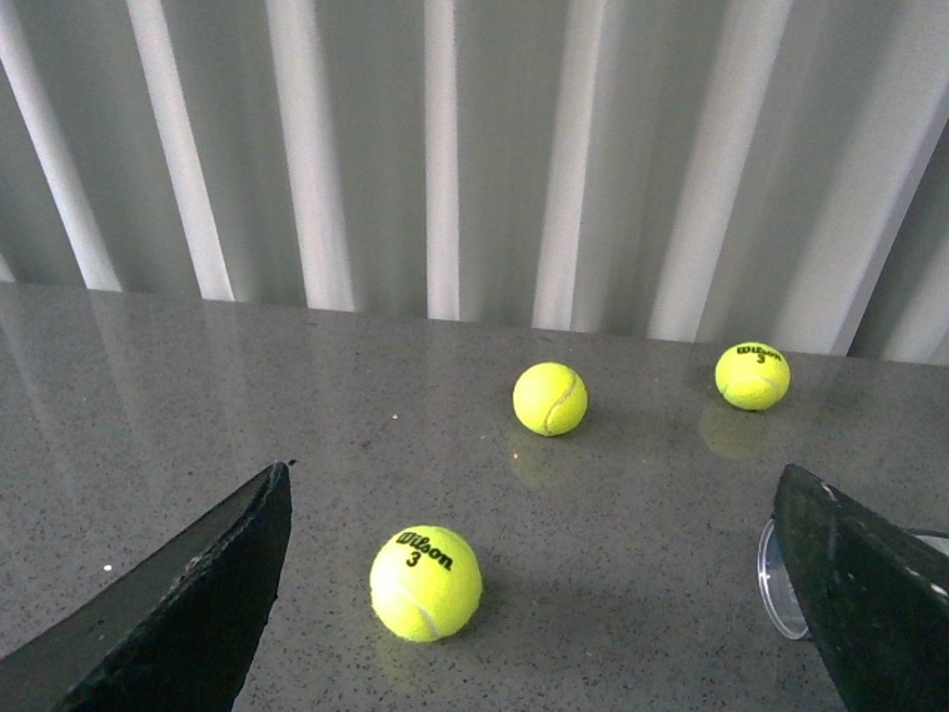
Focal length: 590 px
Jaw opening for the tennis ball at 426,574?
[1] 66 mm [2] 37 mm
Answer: 1
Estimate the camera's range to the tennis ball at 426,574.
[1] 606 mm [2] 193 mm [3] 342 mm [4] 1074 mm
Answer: 3
